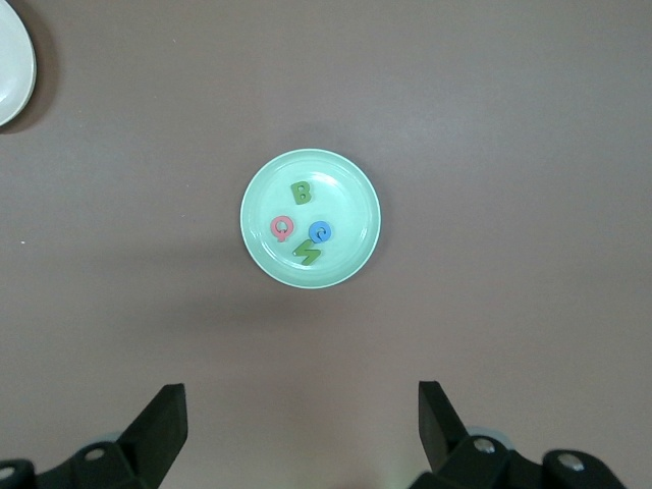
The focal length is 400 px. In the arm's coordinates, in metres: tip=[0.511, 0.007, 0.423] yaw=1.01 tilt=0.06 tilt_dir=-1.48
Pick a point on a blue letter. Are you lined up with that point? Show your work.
Blue letter: at (318, 232)
Going straight down, the gripper lands at: (331, 242)
Gap right in the image ≈ -0.019 m
Gap up in the image ≈ 0.015 m
Image right, in the arm's axes = (cos(yaw), sin(yaw)) = (cos(1.01), sin(1.01)) = (0.532, 0.847)
Image up, in the arm's axes = (-sin(yaw), cos(yaw)) = (-0.847, 0.532)
Move = gap right * image right + gap up * image up = -0.019 * (0.532, 0.847) + 0.015 * (-0.847, 0.532) = (-0.023, -0.008) m
Goal = tip + move = (0.511, 0.007) + (-0.023, -0.008) = (0.488, -0.001) m
Distance to move = sqrt((-0.023)^2 + (-0.008)^2) = 0.024 m
Lined up (within 0.02 m)? 0.024 >= 0.02, so no
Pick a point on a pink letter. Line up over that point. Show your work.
Pink letter: at (282, 227)
Going straight down, the gripper lands at: (331, 242)
Gap right in the image ≈ -0.071 m
Gap up in the image ≈ 0.024 m
Image right, in the arm's axes = (cos(yaw), sin(yaw)) = (cos(1.01), sin(1.01)) = (0.532, 0.847)
Image up, in the arm's axes = (-sin(yaw), cos(yaw)) = (-0.847, 0.532)
Move = gap right * image right + gap up * image up = -0.071 * (0.532, 0.847) + 0.024 * (-0.847, 0.532) = (-0.058, -0.047) m
Goal = tip + move = (0.511, 0.007) + (-0.058, -0.047) = (0.453, -0.040) m
Distance to move = sqrt((-0.058)^2 + (-0.047)^2) = 0.075 m
Lined up before moving (within 0.02 m)? 0.075 >= 0.02, so no
